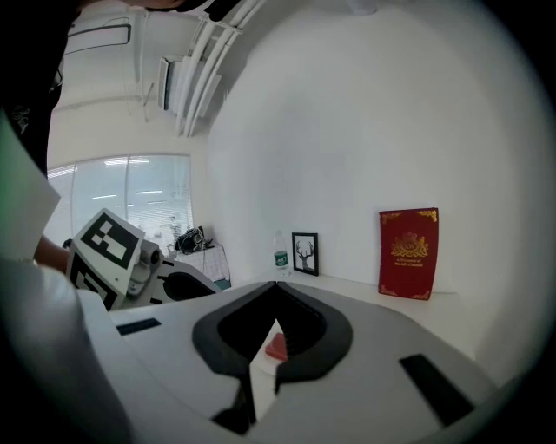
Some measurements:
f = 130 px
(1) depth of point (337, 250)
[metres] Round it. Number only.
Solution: 0.5
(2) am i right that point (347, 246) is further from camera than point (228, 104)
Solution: no
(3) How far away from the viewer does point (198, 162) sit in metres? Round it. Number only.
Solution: 2.0
